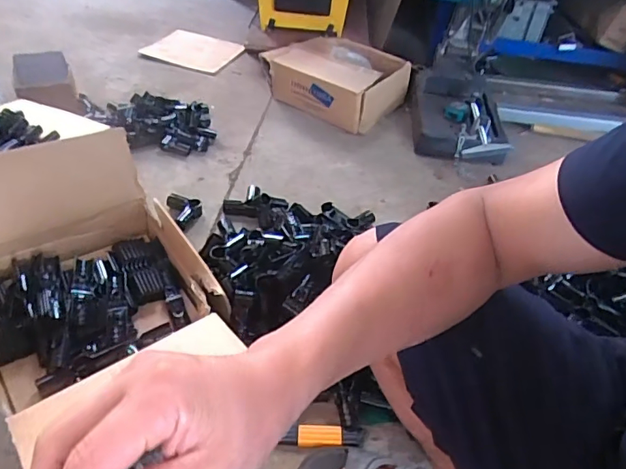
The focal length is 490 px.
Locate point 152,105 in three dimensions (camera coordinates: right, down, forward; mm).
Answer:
(-447, -361, 1361)

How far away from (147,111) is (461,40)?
1036 mm

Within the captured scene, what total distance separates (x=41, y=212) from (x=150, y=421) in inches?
28.60

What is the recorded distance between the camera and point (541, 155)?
1.624m

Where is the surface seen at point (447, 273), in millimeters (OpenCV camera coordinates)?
(102, 29, 374)

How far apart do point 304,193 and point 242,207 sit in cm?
16.6

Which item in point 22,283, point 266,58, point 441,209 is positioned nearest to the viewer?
point 441,209

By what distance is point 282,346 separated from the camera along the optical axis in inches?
12.39

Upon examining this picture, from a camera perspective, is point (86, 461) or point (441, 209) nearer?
point (86, 461)

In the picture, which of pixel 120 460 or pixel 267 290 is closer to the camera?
pixel 120 460

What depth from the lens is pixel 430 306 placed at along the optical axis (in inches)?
14.49

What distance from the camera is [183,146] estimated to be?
1.283m

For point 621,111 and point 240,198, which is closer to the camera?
point 240,198

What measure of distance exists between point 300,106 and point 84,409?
50.93 inches

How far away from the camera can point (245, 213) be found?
1.105 metres

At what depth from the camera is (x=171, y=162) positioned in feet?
4.156

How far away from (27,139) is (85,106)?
386 millimetres

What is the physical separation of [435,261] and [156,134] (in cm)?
108.6

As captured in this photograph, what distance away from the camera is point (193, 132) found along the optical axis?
1.316 m

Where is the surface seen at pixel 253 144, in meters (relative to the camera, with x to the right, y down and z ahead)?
(-0.157, -0.240, 1.304)

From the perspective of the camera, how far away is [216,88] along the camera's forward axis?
5.186 ft

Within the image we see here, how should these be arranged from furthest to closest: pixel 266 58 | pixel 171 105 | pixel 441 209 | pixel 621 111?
1. pixel 621 111
2. pixel 266 58
3. pixel 171 105
4. pixel 441 209

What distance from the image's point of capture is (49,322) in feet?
2.547
